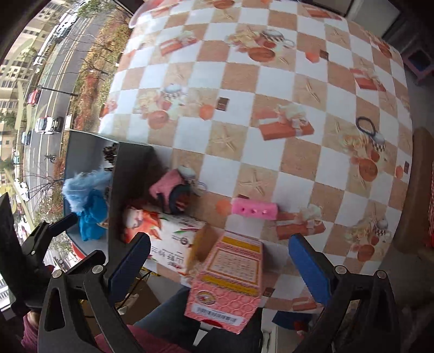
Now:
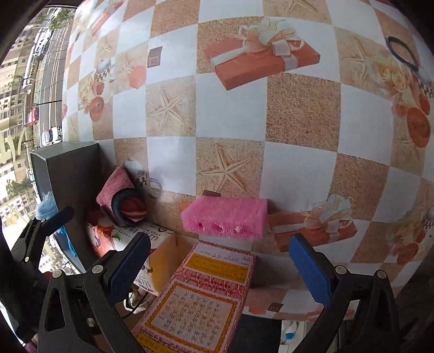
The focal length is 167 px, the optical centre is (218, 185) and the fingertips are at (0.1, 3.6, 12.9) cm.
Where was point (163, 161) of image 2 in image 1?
[213, 172]
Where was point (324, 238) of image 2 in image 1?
[305, 231]
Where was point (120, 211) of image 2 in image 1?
[175, 199]
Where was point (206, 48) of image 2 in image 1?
[257, 111]
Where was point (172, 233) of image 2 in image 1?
[206, 223]
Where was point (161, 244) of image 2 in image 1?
[201, 227]
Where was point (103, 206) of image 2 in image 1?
[159, 193]
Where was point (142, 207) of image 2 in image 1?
[187, 201]
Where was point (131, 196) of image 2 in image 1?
[184, 191]
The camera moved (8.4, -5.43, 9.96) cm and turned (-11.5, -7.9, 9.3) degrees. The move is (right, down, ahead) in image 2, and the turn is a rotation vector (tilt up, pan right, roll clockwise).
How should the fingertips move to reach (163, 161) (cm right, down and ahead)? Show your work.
Same point in image 1: (213, 172)
Lens distortion: small
Corrected for the turn = (213, 172) rotated by (11.5, 7.9, -9.3) degrees = (231, 136)
Shift in x = 231 - 163 = 68 px
Pixels from centre = 231 - 218 = 13 px
Depth = (focal length · move right - pixels from centre · move ahead) / shift = (167 · 8.4 - 13 · 9.96) / 68 = (1402.8 - 129.48) / 68 = 1273.32 / 68 = 18.7 cm
Right of the camera ≈ -6.5 cm
Down from the camera ≈ -2.8 cm
Offset = (right, down, depth) - fingertips = (-6.5, -2.8, 18.7) - (0.1, 3.6, 12.9) = (-6.6, -6.4, 5.8) cm
Would closing now pinch that exact spot? no
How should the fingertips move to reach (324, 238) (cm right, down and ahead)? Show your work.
Same point in image 1: (305, 231)
Lens distortion: too large to triangulate
Depth by eye ≈ 14.5 cm
Right of the camera ≈ 11.1 cm
Down from the camera ≈ 5.5 cm
Offset = (right, down, depth) - fingertips = (11.1, 5.5, 14.5) - (0.1, 3.6, 12.9) = (11.0, 1.9, 1.6) cm
Would closing now pinch that exact spot? no
